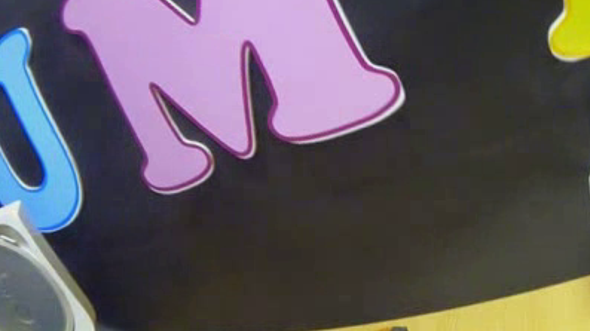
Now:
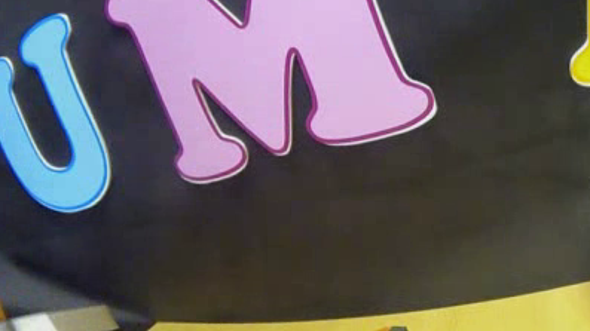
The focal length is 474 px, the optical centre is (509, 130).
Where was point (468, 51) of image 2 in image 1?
[435, 30]
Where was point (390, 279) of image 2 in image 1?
[378, 284]
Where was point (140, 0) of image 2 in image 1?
[93, 6]
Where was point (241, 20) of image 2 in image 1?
[193, 16]
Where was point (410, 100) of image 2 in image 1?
[376, 88]
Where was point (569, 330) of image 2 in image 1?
[572, 329]
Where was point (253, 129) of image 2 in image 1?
[215, 132]
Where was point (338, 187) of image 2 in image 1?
[312, 188]
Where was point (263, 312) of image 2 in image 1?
[253, 325]
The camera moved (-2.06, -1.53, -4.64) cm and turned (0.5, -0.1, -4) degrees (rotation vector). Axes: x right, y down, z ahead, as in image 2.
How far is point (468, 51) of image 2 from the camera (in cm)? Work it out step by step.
Same point in image 1: (435, 30)
Lens distortion: too large to triangulate
Depth by eye ≈ 49.2 cm
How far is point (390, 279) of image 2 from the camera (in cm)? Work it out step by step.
Same point in image 1: (378, 284)
Lens distortion: too large to triangulate
Depth by eye ≈ 62.6 cm
